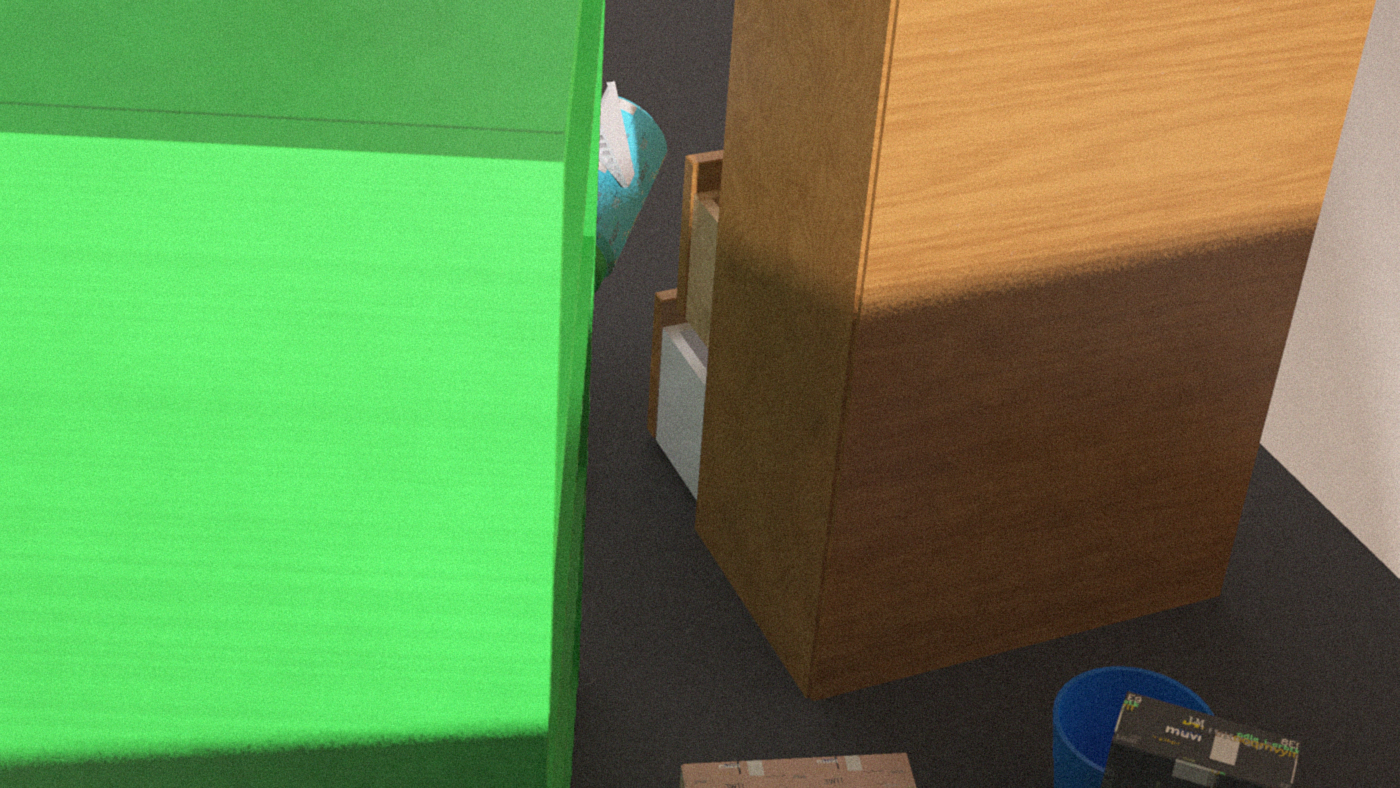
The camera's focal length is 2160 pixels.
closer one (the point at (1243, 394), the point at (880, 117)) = The point at (880, 117)
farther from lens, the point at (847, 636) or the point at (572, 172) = The point at (847, 636)
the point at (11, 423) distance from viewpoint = 61.6 cm
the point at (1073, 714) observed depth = 121.2 cm
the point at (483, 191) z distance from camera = 57.2 cm
